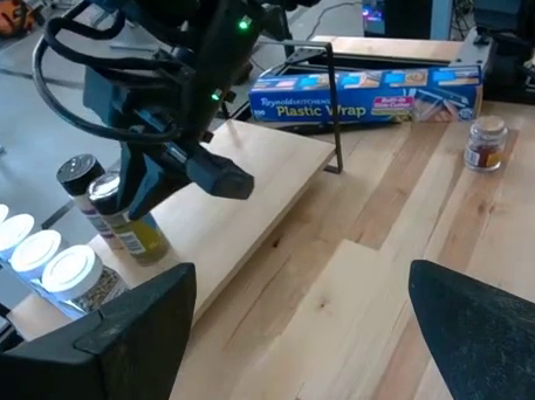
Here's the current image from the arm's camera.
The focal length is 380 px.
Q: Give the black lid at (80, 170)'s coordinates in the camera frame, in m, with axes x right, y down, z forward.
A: -0.188, -0.044, 0.387
